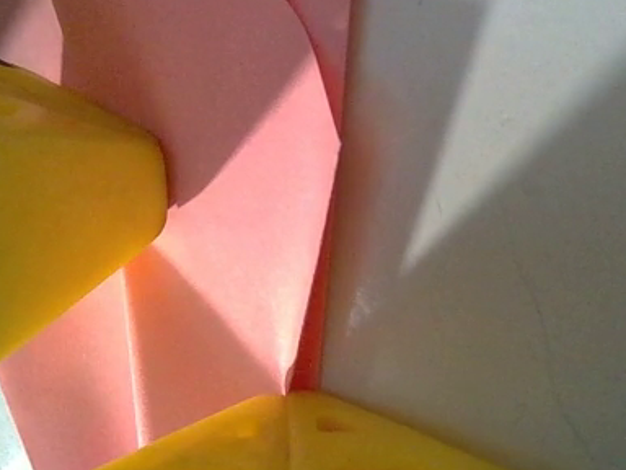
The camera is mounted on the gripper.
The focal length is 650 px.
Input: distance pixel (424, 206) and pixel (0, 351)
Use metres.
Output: The Euclidean distance from pixel (424, 206) to pixel (0, 351) measures 0.057 m.
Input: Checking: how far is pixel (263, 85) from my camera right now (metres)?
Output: Along the camera's viewing axis, pixel (263, 85) is 0.088 m out.
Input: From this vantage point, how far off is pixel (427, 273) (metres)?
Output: The picture puts pixel (427, 273) at a depth of 0.080 m.
